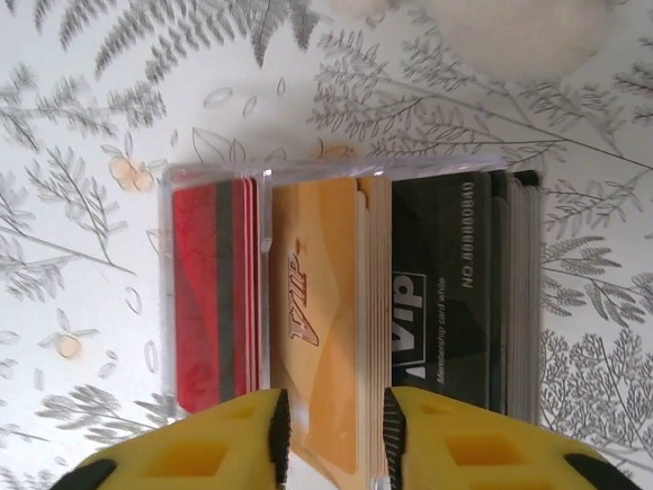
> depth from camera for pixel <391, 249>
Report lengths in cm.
12.0 centimeters, roughly.
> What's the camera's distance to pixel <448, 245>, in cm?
11.3 centimeters.
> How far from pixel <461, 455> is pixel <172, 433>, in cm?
The distance is about 4.7 centimeters.
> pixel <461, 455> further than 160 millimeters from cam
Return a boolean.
False
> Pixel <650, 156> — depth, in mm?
That's 182 millimeters.
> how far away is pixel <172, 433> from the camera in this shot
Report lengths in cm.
That's 7.2 centimeters.
